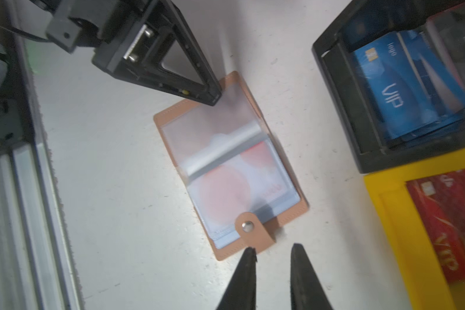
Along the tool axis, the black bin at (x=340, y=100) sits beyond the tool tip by 106 mm.
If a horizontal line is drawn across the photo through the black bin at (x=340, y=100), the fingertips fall below it.
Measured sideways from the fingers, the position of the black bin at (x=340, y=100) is 66 mm right.
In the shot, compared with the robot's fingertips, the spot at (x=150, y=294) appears lower.
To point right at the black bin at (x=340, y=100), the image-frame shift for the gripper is up.
